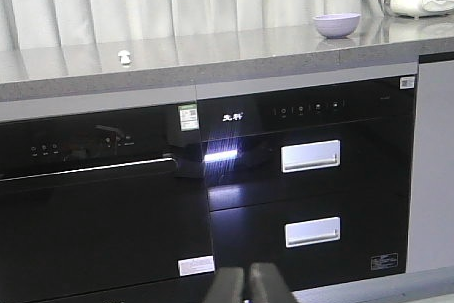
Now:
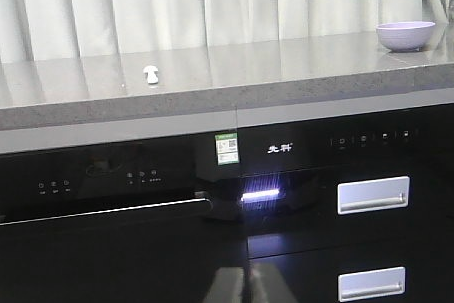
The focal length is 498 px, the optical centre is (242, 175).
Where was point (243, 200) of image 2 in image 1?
[205, 160]
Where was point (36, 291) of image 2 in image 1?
[30, 240]
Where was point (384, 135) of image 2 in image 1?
[317, 106]
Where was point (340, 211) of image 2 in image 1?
[284, 170]
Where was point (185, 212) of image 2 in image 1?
[155, 170]
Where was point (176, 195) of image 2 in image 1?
[146, 156]
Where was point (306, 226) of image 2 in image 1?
[257, 183]
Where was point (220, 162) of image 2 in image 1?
[183, 128]
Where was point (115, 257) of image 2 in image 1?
[97, 210]
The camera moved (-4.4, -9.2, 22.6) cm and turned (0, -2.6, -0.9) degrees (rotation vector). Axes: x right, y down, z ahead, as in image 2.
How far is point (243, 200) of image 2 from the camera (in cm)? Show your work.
In image 1: (205, 160)
Lens distortion: small
Without the rotation = (205, 160) rotated by (0, 2.6, 0.9) degrees = (228, 160)
Disparity in y = 160 − 200 = -40 px
Pixels from centre = 160 − 175 = -15 px
Depth = (focal length × move down − pixels from centre × move ahead) ÷ disparity = (498 × (-9.2) − (-15) × 22.6) ÷ (-40) = (-4581.6 − (-339)) ÷ (-40) = -4242.6 ÷ (-40) = 106.1 cm
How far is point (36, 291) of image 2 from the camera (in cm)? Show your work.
In image 1: (30, 240)
Lens distortion: small
Without the rotation = (30, 240) rotated by (0, 2.6, 0.9) degrees = (55, 236)
Disparity in y = 236 − 291 = -55 px
Pixels from centre = 236 − 175 = 61 px
Depth = (focal length × move down − pixels from centre × move ahead) ÷ disparity = (498 × (-9.2) − 61 × 22.6) ÷ (-55) = (-4581.6 − 1378.6) ÷ (-55) = -5960.2 ÷ (-55) = 108.4 cm
